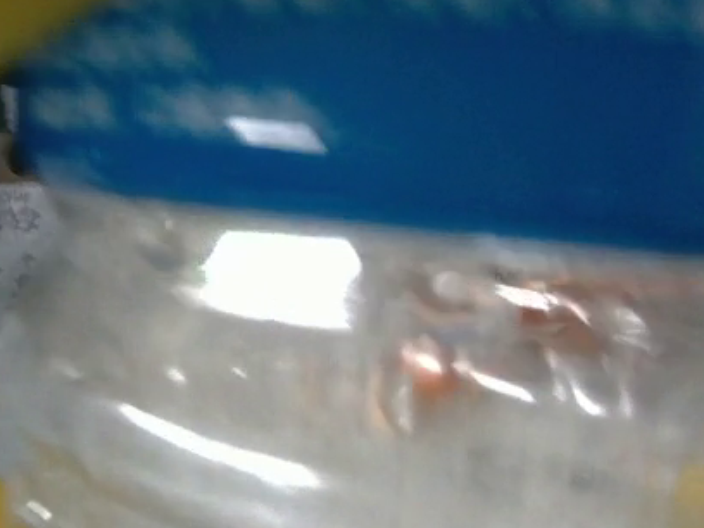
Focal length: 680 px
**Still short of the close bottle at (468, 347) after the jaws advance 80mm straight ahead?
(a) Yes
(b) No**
(a) Yes

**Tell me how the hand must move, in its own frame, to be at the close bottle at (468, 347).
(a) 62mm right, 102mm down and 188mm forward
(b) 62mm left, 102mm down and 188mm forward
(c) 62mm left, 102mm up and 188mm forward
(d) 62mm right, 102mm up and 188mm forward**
(a) 62mm right, 102mm down and 188mm forward

